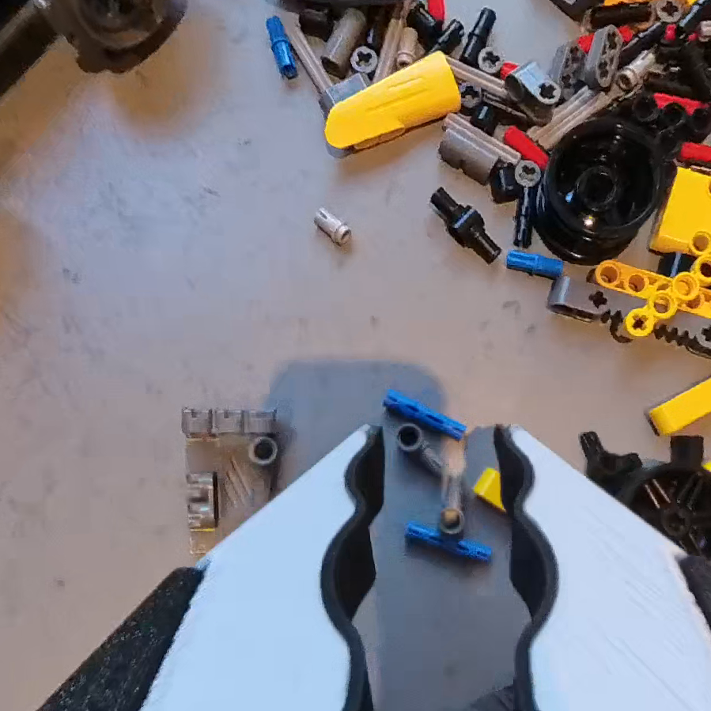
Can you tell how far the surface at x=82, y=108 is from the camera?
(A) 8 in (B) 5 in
(A) 8 in
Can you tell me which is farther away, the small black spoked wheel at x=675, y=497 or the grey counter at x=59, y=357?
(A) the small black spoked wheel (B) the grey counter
(B) the grey counter
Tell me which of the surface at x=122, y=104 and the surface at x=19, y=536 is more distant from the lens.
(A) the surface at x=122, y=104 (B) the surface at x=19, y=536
(A) the surface at x=122, y=104
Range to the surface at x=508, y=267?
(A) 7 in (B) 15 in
(A) 7 in
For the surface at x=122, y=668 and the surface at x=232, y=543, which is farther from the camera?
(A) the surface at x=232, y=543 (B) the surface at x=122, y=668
(A) the surface at x=232, y=543
